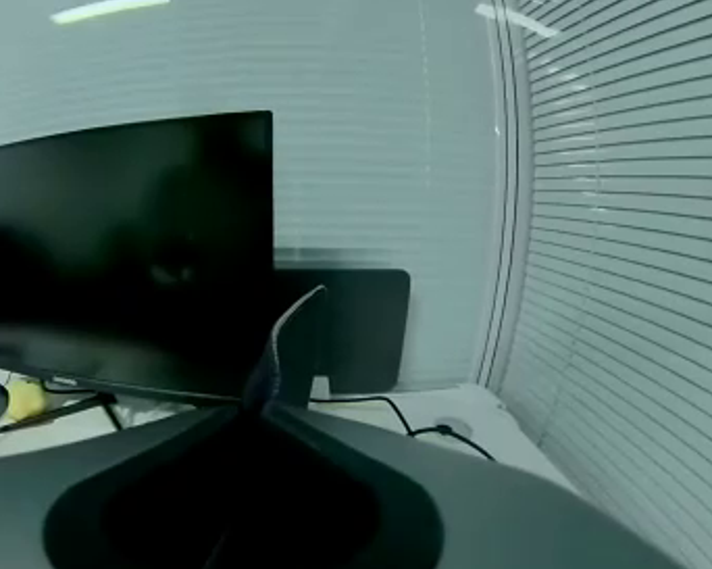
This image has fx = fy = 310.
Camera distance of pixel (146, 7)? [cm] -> Looks like 34.7 cm.
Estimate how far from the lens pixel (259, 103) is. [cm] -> 44.8 cm from the camera.
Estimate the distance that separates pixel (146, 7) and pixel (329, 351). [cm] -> Best guess: 70.1 cm.
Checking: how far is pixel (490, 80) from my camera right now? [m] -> 0.528 m, roughly.
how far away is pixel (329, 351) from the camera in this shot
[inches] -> About 21.2 in from the camera.
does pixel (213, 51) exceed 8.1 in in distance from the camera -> yes
